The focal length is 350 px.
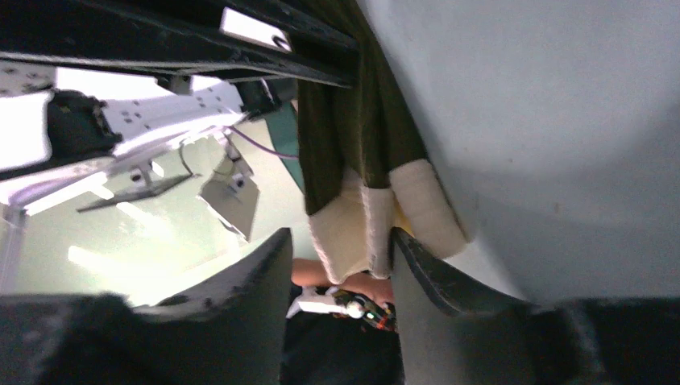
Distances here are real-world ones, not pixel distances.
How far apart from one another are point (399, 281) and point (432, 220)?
2.5cm

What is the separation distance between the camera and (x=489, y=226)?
0.099m

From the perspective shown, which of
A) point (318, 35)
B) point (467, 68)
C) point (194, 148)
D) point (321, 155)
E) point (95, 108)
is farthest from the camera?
point (194, 148)

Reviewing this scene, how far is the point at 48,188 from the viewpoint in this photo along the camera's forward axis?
988 mm

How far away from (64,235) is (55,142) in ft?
4.151

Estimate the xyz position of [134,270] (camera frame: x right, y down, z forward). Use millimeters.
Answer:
(-1002, 380, 1687)

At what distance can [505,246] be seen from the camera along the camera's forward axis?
0.308ft

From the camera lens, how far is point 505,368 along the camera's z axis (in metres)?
0.051

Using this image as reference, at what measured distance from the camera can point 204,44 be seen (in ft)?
0.396

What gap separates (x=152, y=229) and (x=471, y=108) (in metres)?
1.725

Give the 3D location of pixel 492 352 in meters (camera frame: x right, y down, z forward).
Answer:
(0.024, 0.025, 0.053)

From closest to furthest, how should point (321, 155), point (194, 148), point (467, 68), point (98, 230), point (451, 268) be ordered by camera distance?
point (467, 68) → point (451, 268) → point (321, 155) → point (194, 148) → point (98, 230)

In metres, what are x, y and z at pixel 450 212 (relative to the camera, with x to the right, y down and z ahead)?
(0.040, 0.007, 0.123)

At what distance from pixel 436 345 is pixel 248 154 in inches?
52.98

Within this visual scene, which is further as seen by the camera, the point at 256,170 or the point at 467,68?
the point at 256,170

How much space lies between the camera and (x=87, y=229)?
4.586 ft

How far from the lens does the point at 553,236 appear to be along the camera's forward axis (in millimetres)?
68

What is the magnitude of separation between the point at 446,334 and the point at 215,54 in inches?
4.52

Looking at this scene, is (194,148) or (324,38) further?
(194,148)

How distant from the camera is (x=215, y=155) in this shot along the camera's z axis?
114.2 cm

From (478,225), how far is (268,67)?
0.093 m

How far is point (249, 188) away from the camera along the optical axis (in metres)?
1.241

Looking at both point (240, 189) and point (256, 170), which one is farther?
point (256, 170)
